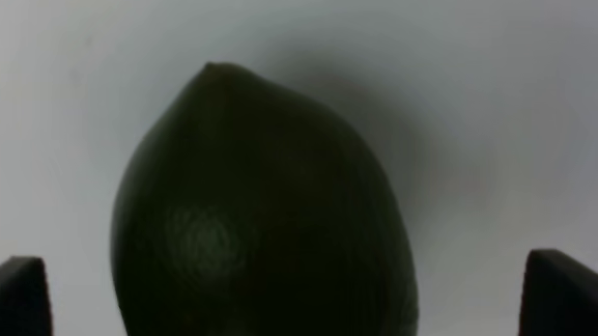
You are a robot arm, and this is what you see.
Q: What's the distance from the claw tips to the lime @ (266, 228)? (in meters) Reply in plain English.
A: The lime @ (266, 228) is located 0.022 meters from the end effector's fingertips.
